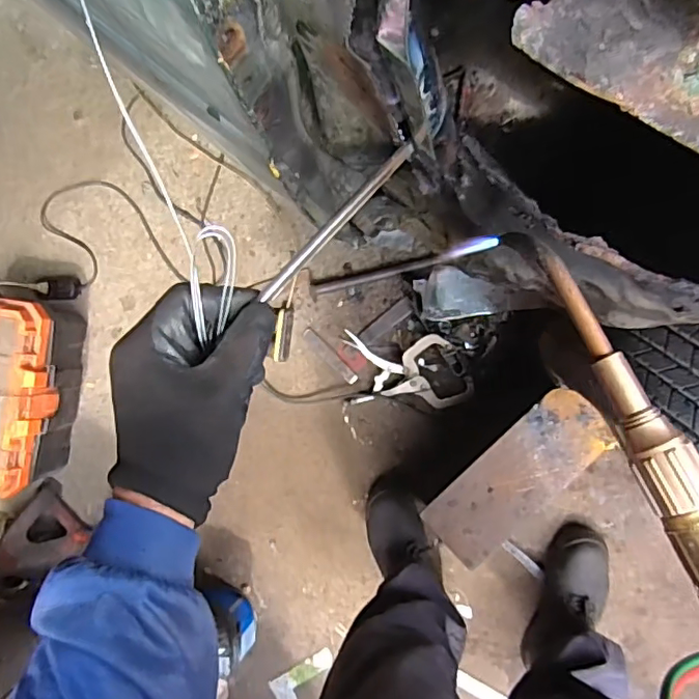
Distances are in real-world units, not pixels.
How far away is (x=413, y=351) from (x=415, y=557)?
1.302 feet

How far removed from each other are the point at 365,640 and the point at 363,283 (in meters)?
0.691

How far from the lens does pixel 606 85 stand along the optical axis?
0.211 meters

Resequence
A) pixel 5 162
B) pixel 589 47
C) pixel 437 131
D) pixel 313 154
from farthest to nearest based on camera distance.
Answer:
pixel 5 162
pixel 313 154
pixel 437 131
pixel 589 47

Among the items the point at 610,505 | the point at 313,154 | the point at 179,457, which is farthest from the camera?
the point at 610,505

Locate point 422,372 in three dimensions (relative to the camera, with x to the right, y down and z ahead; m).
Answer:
(0.151, 0.048, 1.191)

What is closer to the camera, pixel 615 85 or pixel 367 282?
pixel 615 85

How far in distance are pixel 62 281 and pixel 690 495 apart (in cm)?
139.1

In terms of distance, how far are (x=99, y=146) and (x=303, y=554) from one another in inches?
41.49

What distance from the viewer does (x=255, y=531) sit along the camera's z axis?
4.131ft

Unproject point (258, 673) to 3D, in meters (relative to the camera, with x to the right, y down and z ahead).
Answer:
(-0.197, 0.702, 1.251)

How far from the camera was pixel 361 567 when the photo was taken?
1230 mm

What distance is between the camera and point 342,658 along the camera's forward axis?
82.8cm

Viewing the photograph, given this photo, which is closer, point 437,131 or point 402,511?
point 437,131

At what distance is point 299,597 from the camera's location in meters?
1.252

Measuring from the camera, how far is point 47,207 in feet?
4.533

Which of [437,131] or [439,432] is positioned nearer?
[437,131]

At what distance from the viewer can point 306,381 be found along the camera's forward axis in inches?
49.34

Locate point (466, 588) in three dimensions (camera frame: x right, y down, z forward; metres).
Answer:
(0.243, 0.498, 1.204)

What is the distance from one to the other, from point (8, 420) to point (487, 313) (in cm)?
98.1

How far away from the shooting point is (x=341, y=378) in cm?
123.4

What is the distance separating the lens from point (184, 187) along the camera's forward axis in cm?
130.0

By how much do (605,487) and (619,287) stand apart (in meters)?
0.928
